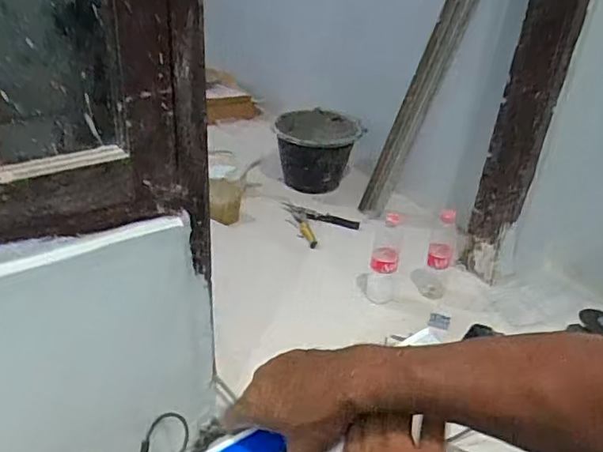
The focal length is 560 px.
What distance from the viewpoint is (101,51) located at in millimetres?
596

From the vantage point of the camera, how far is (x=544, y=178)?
1.286m

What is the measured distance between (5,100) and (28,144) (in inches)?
1.97

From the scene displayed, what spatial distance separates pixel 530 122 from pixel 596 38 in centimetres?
19.9

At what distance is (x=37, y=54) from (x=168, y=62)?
13.4 centimetres

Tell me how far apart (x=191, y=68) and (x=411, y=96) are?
0.857m

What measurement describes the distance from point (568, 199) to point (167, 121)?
1.022m

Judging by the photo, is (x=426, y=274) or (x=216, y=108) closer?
(x=426, y=274)

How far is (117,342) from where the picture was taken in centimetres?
81.2

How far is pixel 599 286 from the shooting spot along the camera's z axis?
1.367 m

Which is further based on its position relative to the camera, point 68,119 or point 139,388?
point 139,388

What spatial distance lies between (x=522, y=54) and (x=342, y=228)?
2.194 feet

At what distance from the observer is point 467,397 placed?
16.59 inches

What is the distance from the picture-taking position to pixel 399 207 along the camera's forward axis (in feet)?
5.557

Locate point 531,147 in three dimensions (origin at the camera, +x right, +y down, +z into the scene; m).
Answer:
(0.514, -0.176, 1.248)

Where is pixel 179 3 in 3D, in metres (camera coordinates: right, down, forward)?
(-0.135, -0.247, 0.619)

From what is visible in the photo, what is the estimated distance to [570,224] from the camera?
133.6 cm

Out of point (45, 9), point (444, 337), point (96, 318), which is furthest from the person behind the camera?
point (444, 337)

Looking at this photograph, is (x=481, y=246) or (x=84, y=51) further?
(x=481, y=246)

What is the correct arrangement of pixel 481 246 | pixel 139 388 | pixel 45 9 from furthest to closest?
pixel 481 246 > pixel 139 388 > pixel 45 9

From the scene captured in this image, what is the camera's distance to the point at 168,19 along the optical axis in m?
0.598

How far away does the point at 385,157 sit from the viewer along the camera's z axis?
1.557 meters

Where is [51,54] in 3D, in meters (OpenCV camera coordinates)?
(-0.259, -0.177, 0.578)
